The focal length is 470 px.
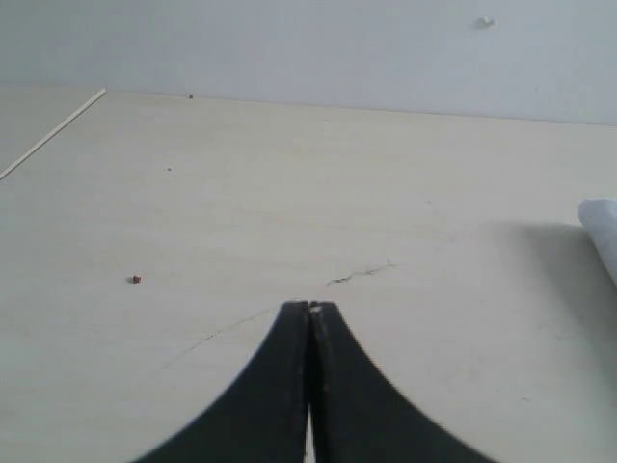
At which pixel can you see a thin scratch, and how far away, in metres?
[363,273], 0.395 metres

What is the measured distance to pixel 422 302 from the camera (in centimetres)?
37.0

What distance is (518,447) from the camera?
279 mm

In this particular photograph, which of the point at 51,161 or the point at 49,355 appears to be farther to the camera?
the point at 51,161

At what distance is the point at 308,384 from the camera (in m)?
0.099

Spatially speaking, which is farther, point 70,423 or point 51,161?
point 51,161

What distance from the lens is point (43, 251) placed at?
405mm

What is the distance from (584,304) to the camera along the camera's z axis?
374 mm

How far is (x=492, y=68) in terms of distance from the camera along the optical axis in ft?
2.090

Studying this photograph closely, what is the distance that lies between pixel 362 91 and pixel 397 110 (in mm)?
58

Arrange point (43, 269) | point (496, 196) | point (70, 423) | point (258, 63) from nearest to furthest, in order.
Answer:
1. point (70, 423)
2. point (43, 269)
3. point (496, 196)
4. point (258, 63)

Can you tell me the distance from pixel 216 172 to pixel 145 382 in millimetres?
263

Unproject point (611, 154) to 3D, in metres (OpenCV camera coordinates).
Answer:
(0.372, -0.068, 0.585)

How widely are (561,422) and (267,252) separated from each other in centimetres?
24.3

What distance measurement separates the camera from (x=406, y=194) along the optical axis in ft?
1.630

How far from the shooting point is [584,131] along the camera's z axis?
25.14 inches

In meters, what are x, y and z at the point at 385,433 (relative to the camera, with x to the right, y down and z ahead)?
(0.011, 0.030, 0.065)

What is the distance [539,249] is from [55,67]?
66.7cm
